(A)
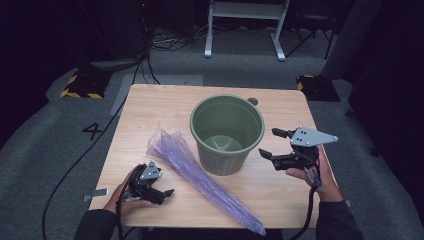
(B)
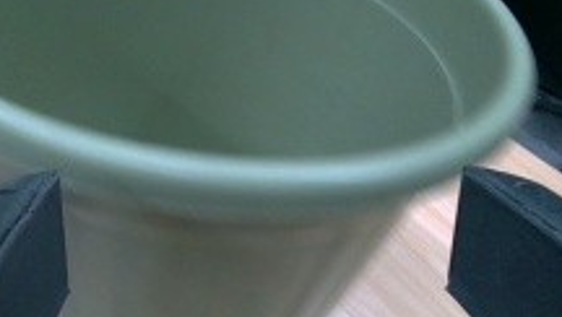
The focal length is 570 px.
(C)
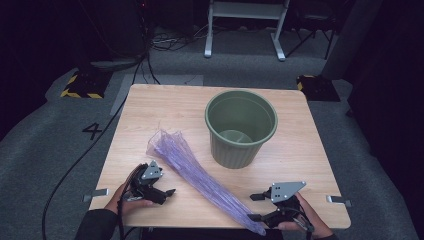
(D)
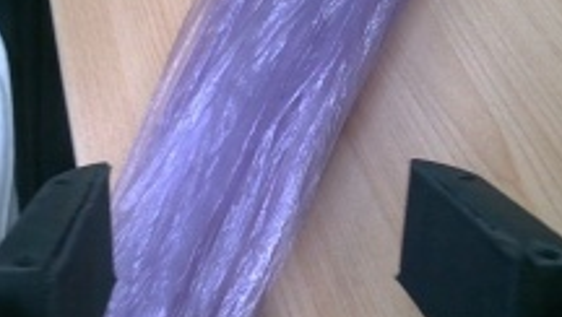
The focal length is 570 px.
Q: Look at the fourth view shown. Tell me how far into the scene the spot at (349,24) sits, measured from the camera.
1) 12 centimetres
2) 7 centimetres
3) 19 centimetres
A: 3) 19 centimetres
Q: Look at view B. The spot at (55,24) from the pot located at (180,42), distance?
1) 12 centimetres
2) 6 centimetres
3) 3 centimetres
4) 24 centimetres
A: 2) 6 centimetres
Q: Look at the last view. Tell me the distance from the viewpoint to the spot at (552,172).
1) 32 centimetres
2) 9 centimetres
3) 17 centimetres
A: 3) 17 centimetres
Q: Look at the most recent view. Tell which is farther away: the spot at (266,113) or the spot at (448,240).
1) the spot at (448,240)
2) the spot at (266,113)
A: 2) the spot at (266,113)
